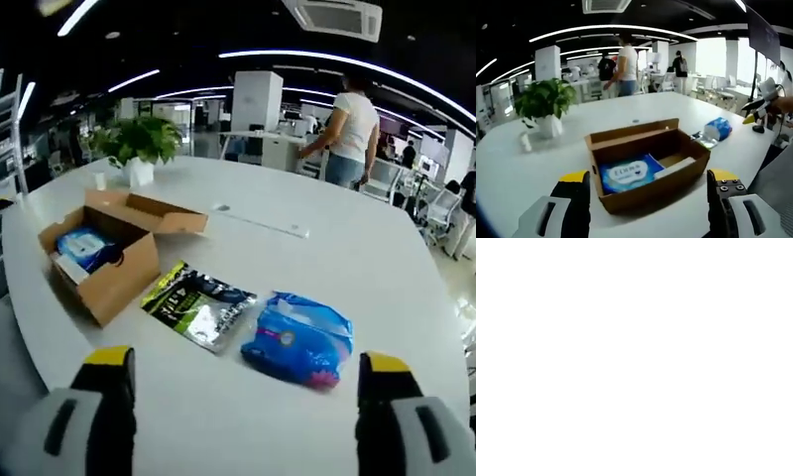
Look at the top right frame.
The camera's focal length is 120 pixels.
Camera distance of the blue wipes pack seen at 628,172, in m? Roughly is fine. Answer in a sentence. The distance between the lens and the blue wipes pack seen at 628,172 is 0.31 m.
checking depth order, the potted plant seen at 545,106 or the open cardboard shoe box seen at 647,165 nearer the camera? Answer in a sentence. The nearer to the camera, of the potted plant seen at 545,106 and the open cardboard shoe box seen at 647,165, is the open cardboard shoe box.
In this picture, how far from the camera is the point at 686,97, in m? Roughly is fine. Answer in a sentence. The point at 686,97 lies at roughly 1.10 m from the camera.
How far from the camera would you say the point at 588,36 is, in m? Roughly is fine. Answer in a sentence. The point at 588,36 is at a depth of 4.26 m.
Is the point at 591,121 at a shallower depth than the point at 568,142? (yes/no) No
